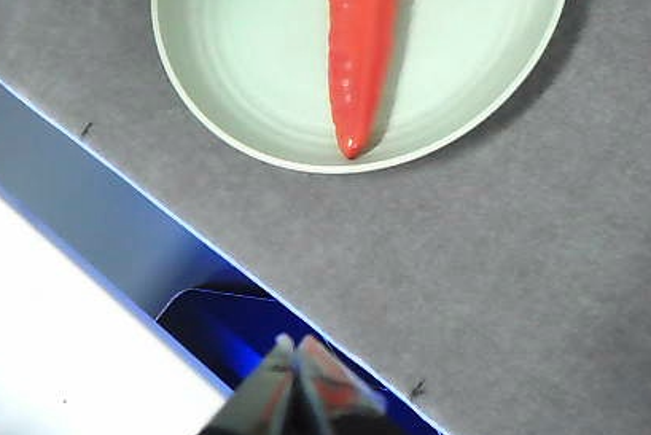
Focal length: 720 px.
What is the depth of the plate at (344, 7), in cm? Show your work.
Physical size ≈ 19.5 cm
Endpoints: (152, 7), (561, 7)
Size in the image = 561 − 152 = 409 px
Distance from the camera = focal length × physical size / size in the image = 720 × 19.5 / 409 = 34.3 cm
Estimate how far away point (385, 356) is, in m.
0.326
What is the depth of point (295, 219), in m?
0.350
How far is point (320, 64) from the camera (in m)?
0.357
